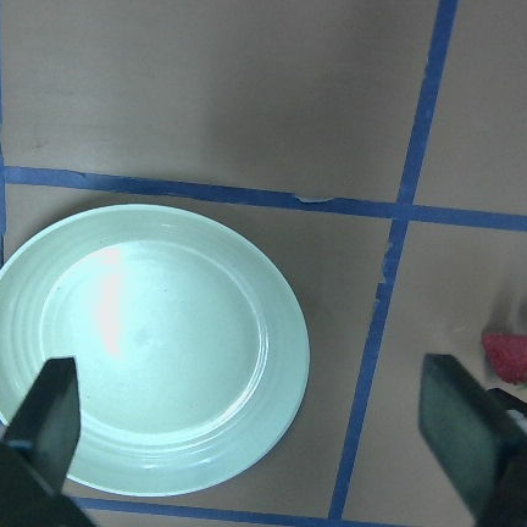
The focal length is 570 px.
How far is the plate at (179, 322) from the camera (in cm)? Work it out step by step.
Actual size ≈ 19.4 cm
Edges: (25, 245), (266, 450)
Apparent size = √((266 - 25)² + (450 - 245)²) = 316 px
Depth = focal length · actual size / apparent size = 570 · 19.4 / 316 = 35.0 cm
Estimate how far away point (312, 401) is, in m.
0.376
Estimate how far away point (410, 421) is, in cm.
38.0
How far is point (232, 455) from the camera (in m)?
0.366
